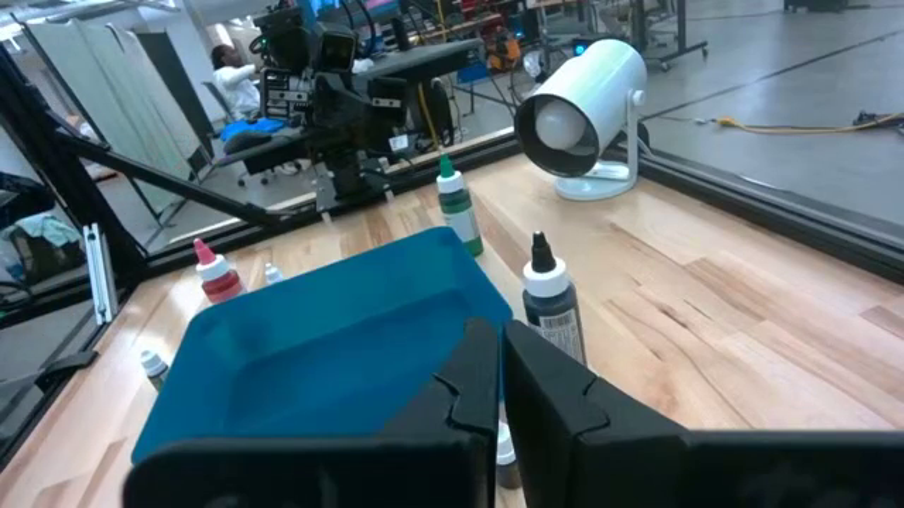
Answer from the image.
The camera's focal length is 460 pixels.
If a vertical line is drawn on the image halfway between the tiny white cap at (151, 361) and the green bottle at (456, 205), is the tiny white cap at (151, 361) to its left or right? left
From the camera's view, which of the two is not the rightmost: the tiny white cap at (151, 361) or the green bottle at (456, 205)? the tiny white cap
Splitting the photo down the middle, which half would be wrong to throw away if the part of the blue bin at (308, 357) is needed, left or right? left
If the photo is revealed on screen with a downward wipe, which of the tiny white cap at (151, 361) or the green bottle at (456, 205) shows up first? the green bottle
